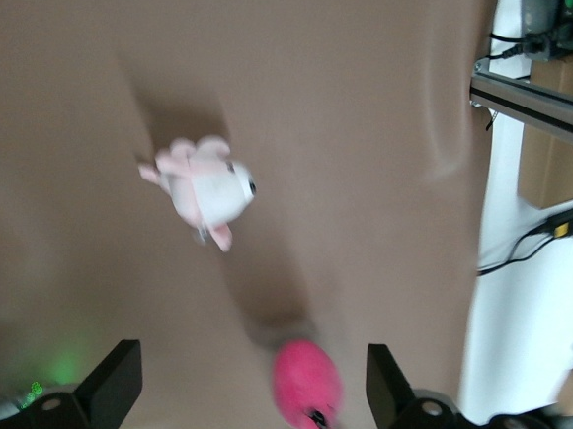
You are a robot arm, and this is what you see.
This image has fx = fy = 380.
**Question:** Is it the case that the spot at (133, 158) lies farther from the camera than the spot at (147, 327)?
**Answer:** no

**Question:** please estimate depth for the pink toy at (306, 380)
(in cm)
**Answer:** ~68.1 centimeters

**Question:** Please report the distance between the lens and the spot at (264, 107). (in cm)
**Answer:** ~60.6 centimeters

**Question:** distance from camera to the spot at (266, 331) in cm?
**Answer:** ~86.7 centimeters

